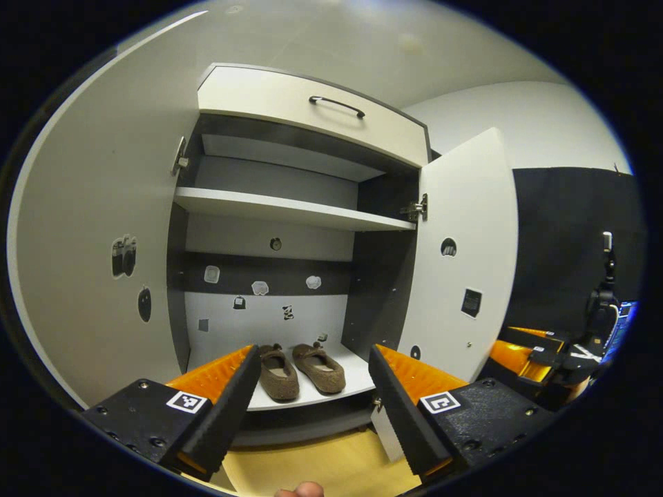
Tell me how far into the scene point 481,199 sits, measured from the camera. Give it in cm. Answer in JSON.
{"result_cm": 32.3}
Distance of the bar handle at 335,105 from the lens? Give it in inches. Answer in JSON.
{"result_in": 14.6}
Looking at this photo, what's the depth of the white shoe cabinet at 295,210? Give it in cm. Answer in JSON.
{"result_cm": 39.9}
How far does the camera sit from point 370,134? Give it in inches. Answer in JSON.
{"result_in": 16.0}
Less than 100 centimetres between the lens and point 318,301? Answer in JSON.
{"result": true}
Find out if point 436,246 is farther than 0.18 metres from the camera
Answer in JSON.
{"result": true}
